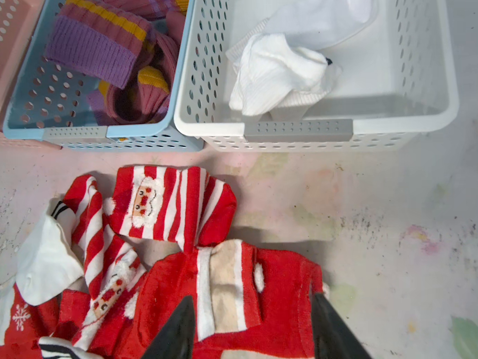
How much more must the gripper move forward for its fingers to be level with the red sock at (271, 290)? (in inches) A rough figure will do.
4 in or so.
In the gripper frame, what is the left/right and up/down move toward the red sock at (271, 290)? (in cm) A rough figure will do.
Move the gripper 2 cm to the right and 11 cm down.
